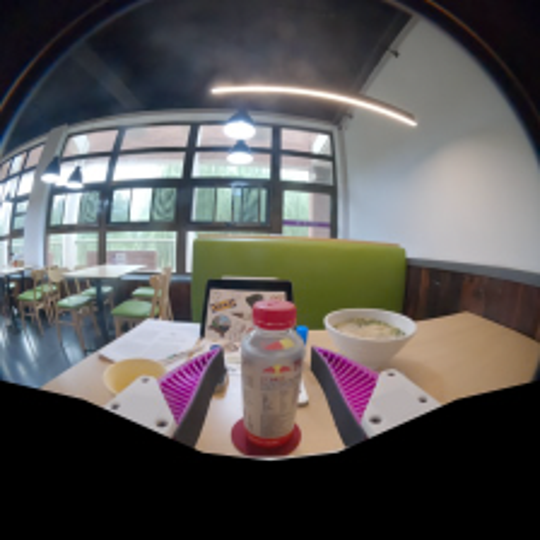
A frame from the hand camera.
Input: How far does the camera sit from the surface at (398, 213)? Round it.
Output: 1.58 m.
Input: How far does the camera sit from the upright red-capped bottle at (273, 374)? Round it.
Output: 0.14 m.
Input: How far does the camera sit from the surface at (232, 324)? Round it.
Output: 0.53 m.
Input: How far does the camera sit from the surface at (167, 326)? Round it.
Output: 0.56 m.
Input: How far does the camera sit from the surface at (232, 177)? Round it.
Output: 2.80 m.
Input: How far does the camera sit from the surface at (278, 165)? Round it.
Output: 2.85 m.
